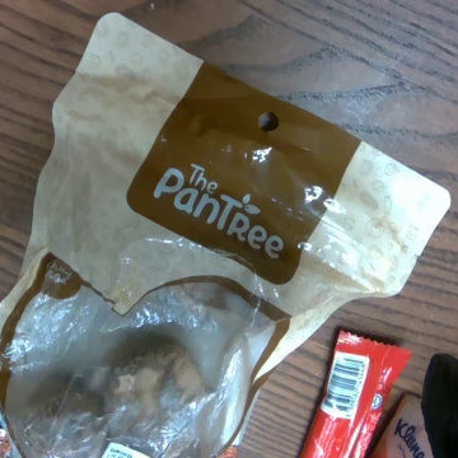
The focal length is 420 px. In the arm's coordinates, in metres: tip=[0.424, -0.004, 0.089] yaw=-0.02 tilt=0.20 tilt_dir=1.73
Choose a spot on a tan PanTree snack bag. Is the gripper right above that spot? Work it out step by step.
Tan PanTree snack bag: at (228, 218)
Where the gripper would land: (205, 273)
Gap right in the image ~ 0.009 m
Gap up in the image ~ 0.021 m
Image right, in the arm's axes = (cos(yaw), sin(yaw)) = (cos(-0.02), sin(-0.02)) = (1.000, -0.020)
Image up, in the arm's axes = (-sin(yaw), cos(yaw)) = (0.020, 1.000)
Move = gap right * image right + gap up * image up = 0.009 * (1.000, -0.020) + 0.021 * (0.020, 1.000) = (0.009, 0.021) m
Goal = tip + move = (0.424, -0.004) + (0.009, 0.021) = (0.433, 0.017) m
Length of the move = sqrt(0.009**2 + 0.021**2) = 0.023 m
Lined up (within 0.02 m)? 0.023 >= 0.02, so no
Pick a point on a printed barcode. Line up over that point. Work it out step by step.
Printed barcode: at (349, 368)
Where the gripper would land: (205, 273)
Gap right in the image ~ 0.066 m
Gap up in the image ~ -0.053 m
Image right, in the arm's axes = (cos(yaw), sin(yaw)) = (cos(-0.02), sin(-0.02)) = (1.000, -0.020)
Image up, in the arm's axes = (-sin(yaw), cos(yaw)) = (0.020, 1.000)
Move = gap right * image right + gap up * image up = 0.066 * (1.000, -0.020) + (-0.053) * (0.020, 1.000) = (0.065, -0.054) m
Goal = tip + move = (0.424, -0.004) + (0.065, -0.054) = (0.489, -0.058) m
Length of the move = sqrt(0.065**2 + (-0.054)**2) = 0.085 m
Lined up to begin with (within 0.02 m)? 0.085 >= 0.02, so no
